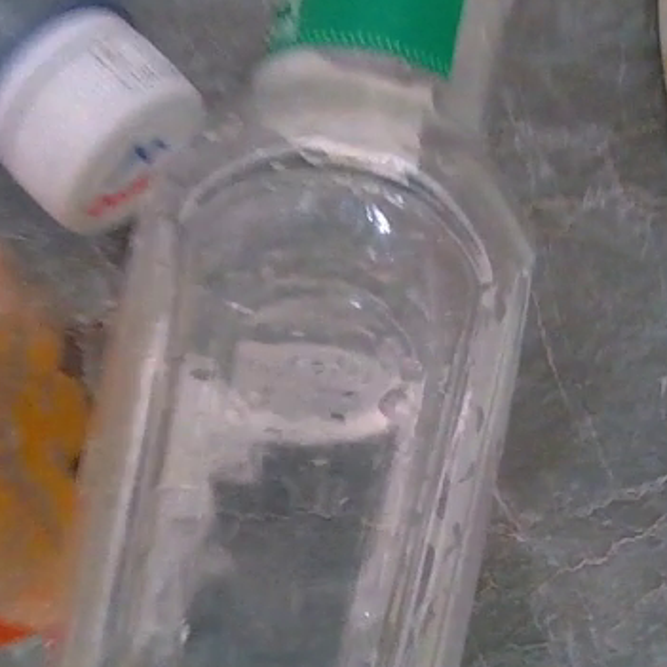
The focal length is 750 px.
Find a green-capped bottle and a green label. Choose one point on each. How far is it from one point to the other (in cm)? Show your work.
Green-capped bottle: pixel (295, 451), depth ~ 9.6 cm
Green label: pixel (405, 19), depth ~ 10.9 cm
Offset across the image ~ 6.5 cm
Depth offset = 10.9 - 9.6 = 1.3 cm
Straight-line distance = sqrt(offset across the image**2 + depth offset**2) = sqrt(6.5**2 + 1.3**2) = 6.6 cm
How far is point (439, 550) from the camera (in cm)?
9.6
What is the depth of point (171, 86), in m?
0.115
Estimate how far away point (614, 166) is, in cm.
16.1
